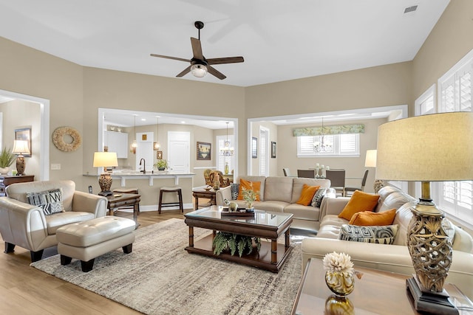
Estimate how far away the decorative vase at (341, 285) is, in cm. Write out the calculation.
Endpoints: (325, 281), (354, 281)
True span ≈ 14.2 cm
Apparent span = 354 − 325 = 29 px
Focal length ≈ 230 px
Depth = focal length × true span ÷ apparent span = 230 × 14.2 ÷ 29 = 112.6 cm
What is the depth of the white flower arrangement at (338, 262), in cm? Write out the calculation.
Endpoints: (322, 260), (353, 264)
True span ≈ 15.2 cm
Apparent span = √((353 − 322)² + (264 − 260)²) = 31 px
Depth = focal length × true span ÷ apparent span = 230 × 15.2 ÷ 31 = 112.8 cm
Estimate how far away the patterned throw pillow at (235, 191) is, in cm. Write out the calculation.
Endpoints: (234, 183), (234, 199)
True span ≈ 32.9 cm
Apparent span = 199 − 183 = 16 px
Depth = focal length × true span ÷ apparent span = 230 × 32.9 ÷ 16 = 472.9 cm
